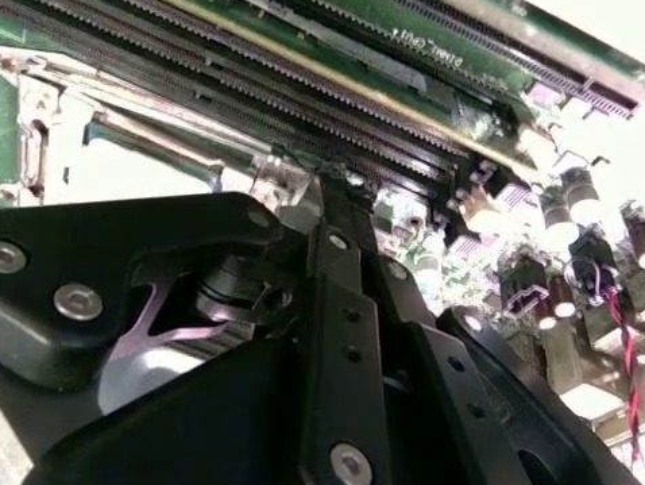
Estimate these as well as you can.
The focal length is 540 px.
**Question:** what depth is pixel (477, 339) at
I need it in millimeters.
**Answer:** Maybe 116 millimeters.

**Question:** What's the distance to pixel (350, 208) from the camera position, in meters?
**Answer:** Roughly 0.147 meters.

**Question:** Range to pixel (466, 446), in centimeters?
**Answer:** The depth is 7.5 centimeters.

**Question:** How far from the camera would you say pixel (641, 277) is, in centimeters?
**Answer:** Maybe 16.3 centimeters.

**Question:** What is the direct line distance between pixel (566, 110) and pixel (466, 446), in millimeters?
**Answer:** The distance is about 91 millimeters.

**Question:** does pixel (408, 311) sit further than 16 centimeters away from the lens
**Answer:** nope

